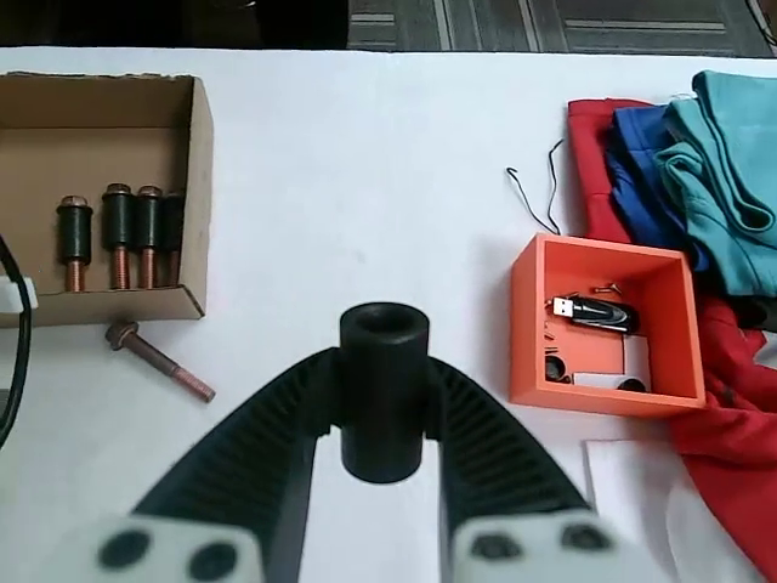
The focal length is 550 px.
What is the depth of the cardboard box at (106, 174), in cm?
36.4
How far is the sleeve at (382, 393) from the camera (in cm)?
13.3
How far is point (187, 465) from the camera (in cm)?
9.4
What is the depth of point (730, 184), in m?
0.357
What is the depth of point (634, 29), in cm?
146.9
